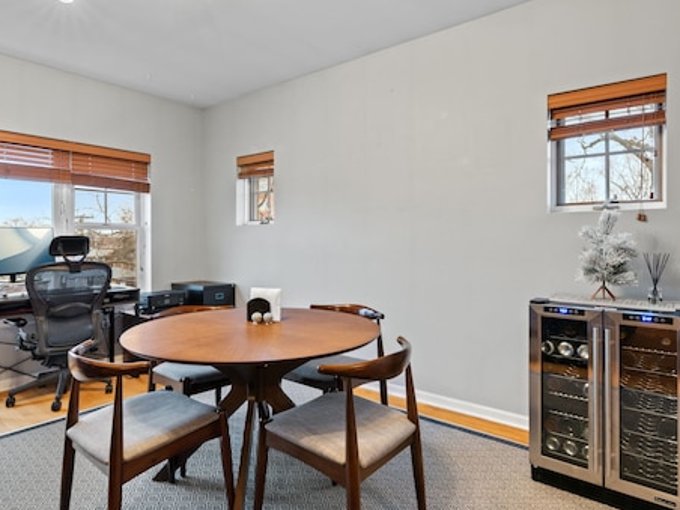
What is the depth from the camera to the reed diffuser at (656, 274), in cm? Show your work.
Edge pixels: (656, 251), (656, 303)
Real span across the view ≈ 26.2 cm
Apparent span = 303 - 251 = 52 px
Focal length ≈ 430 px
Distance from the camera = focal length · real span / apparent span = 430 · 26.2 / 52 = 216.7 cm
